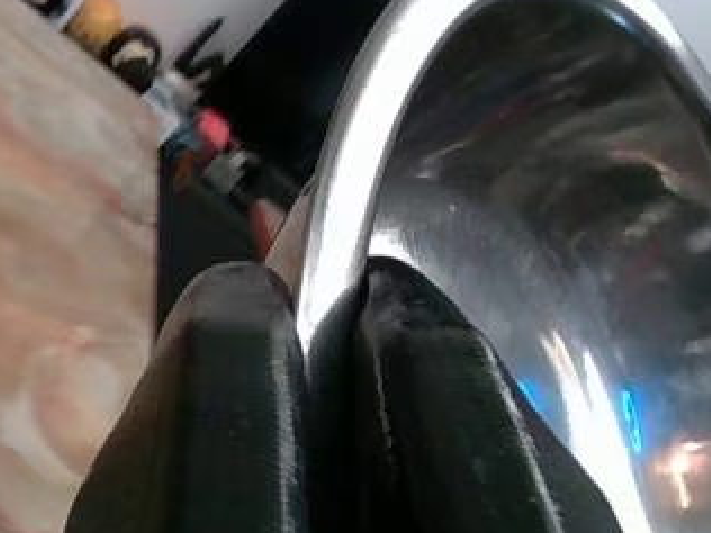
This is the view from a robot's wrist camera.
Q1. Tell me whether the spot at pixel (561, 502) is closer to the camera than the spot at pixel (507, 127). (Y/N)
A1. Y

Q2. What's the z-distance of the spot at pixel (619, 396) from the camera? I need it in inches. Reply in plain English.
A2. The depth is 8.0 inches.

Q3. Of the spot at pixel (646, 37) and the spot at pixel (631, 475), which one is farther from the camera? Reply in plain English.
A3. It would be the spot at pixel (631, 475).

Q4. Depth of the spot at pixel (507, 214) from the viewer? I need it in inches. Reply in plain English.
A4. Its depth is about 7.3 inches.

Q5. Can you tell how far the spot at pixel (496, 291) is from the camera? I need it in inches. Reply in plain English.
A5. Its depth is about 7.2 inches.

Q6. How far is the spot at pixel (507, 214) from the spot at pixel (561, 502)? I need it in inches. Reply in plain English.
A6. Somewhere around 4.8 inches.

